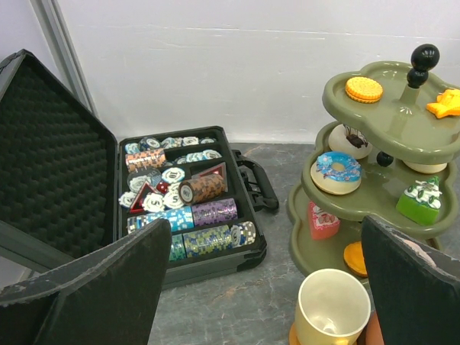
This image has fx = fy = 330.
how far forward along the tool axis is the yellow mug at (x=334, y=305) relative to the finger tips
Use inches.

Around 2.5 in to go.

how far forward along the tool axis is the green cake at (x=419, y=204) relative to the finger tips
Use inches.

Around 6.3 in to go.

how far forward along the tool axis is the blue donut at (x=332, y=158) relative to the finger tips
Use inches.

Around 9.3 in to go.

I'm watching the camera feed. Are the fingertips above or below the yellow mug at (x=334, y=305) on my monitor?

The fingertips appear above the yellow mug at (x=334, y=305) in the image.

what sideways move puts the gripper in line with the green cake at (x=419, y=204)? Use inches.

About 7.5 in right.

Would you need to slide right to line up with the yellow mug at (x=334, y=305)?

Yes

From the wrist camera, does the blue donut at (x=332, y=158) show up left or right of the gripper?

Confirmed: right.

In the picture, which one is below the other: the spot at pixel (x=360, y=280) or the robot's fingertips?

The spot at pixel (x=360, y=280) appears below the robot's fingertips in the picture.

